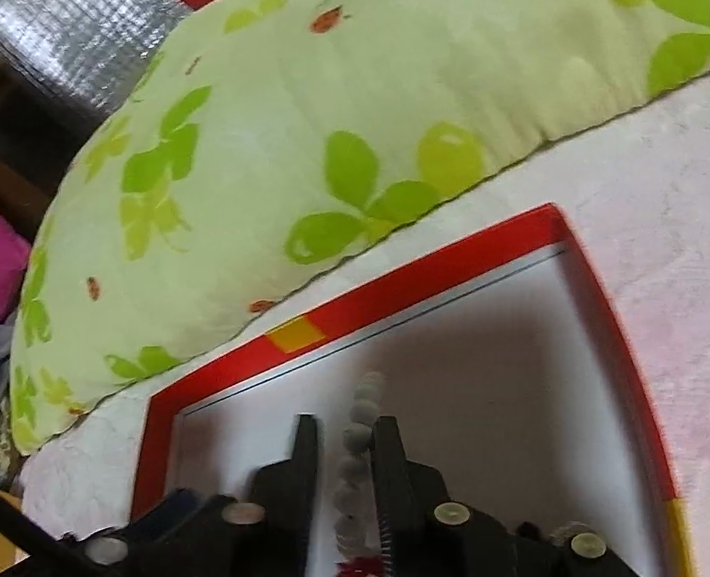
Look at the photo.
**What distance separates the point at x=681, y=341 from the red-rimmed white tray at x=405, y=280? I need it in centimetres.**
around 11.9 cm

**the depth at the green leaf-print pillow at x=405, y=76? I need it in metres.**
around 0.196 m

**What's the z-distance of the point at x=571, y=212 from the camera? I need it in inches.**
around 7.6 in

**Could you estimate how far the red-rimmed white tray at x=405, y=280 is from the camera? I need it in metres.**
around 0.195 m

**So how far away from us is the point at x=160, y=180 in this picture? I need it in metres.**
around 0.276 m

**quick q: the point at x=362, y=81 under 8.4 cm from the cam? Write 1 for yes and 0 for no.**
0

